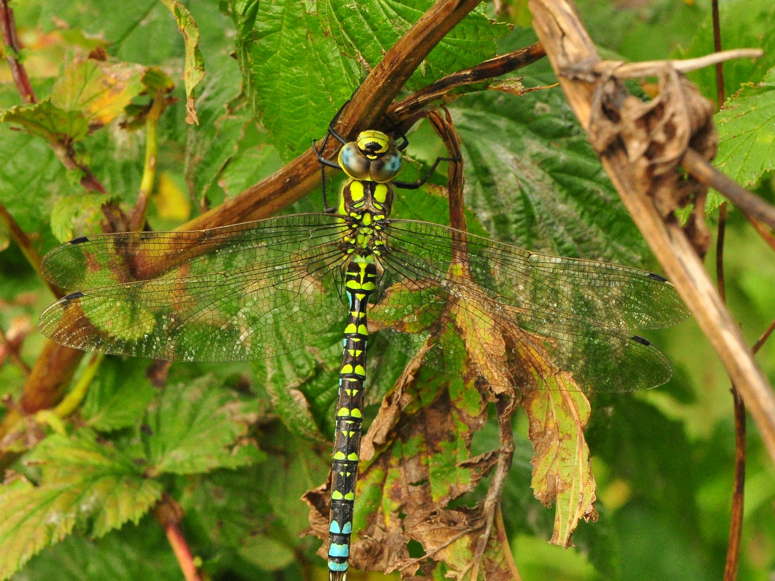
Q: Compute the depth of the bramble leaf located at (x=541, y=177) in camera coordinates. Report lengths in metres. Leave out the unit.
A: 0.171
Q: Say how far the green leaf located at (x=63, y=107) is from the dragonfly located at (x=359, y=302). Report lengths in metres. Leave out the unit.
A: 0.057
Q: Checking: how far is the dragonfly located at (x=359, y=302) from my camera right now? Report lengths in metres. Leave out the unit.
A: 0.170
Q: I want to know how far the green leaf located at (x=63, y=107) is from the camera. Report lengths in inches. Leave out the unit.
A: 6.4
